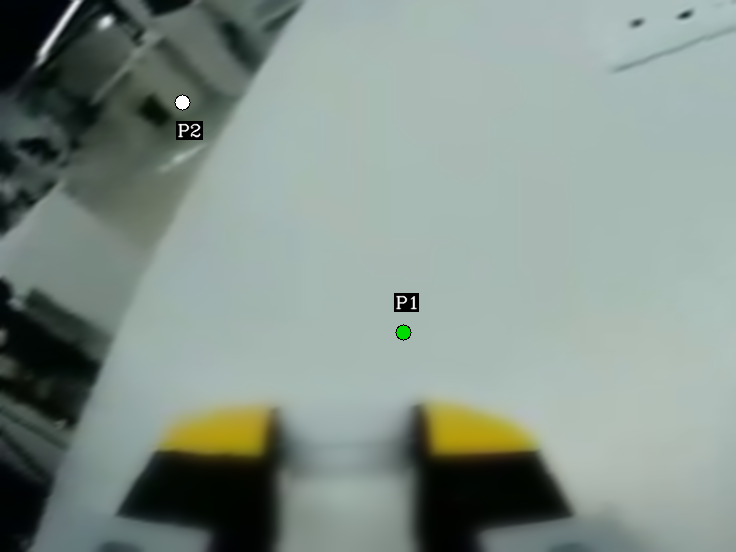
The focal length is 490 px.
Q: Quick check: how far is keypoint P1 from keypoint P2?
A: 410.1 centimetres.
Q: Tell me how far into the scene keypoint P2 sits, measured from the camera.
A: 372.1 centimetres.
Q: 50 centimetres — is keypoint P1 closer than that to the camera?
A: Yes.
